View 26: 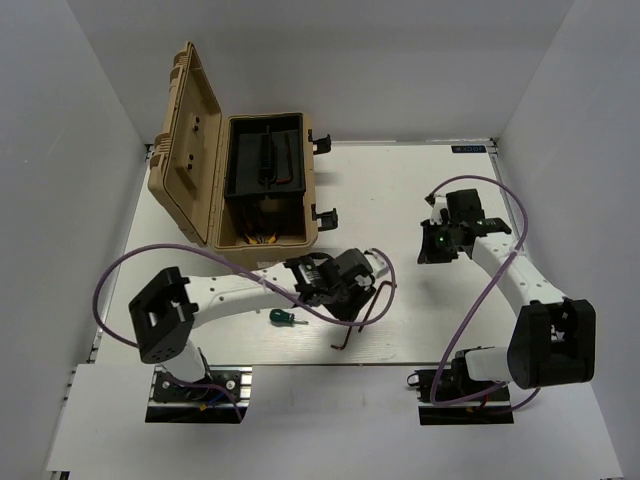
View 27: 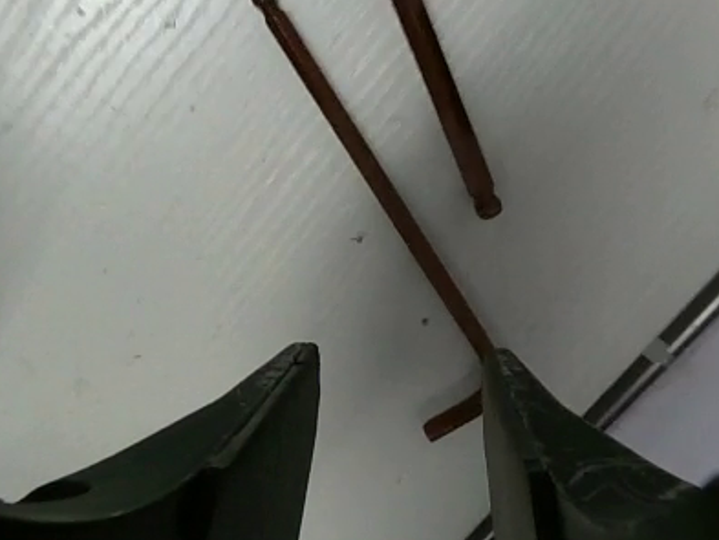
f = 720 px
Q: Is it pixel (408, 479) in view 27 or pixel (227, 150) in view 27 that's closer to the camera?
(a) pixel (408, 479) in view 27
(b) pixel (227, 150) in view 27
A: (b) pixel (227, 150) in view 27
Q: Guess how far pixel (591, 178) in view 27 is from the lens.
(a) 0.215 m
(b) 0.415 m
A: (a) 0.215 m
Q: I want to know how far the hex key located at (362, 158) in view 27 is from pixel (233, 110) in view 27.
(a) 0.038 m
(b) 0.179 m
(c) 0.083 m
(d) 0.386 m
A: (a) 0.038 m
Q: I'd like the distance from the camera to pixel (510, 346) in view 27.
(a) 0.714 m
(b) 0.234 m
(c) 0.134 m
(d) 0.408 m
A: (b) 0.234 m
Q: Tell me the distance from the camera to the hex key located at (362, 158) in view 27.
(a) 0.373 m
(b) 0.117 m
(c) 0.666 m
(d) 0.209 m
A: (d) 0.209 m
